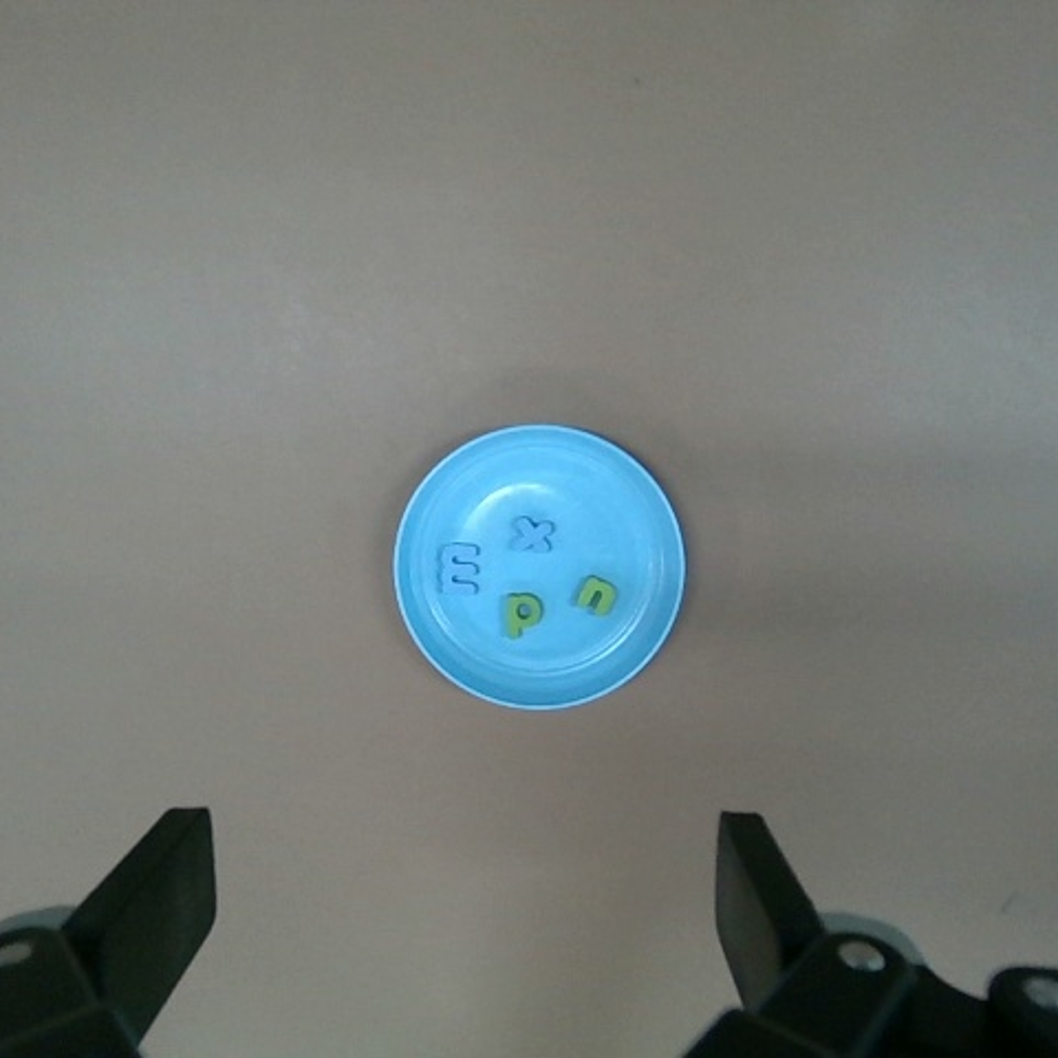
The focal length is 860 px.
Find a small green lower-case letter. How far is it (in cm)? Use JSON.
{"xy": [523, 607], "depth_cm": 61.2}
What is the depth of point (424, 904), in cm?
66.1
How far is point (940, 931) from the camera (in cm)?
65.1
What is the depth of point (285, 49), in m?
0.561
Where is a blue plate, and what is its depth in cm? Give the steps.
Position in the image: (538, 549)
Endpoints: (395, 567), (684, 567)
Size in pixels = 684 - 395 = 289 px
True size ~ 20.0 cm
Distance from the camera = focal length * true size / size in pixels = 860 * 20.0 / 289 = 59.5 cm
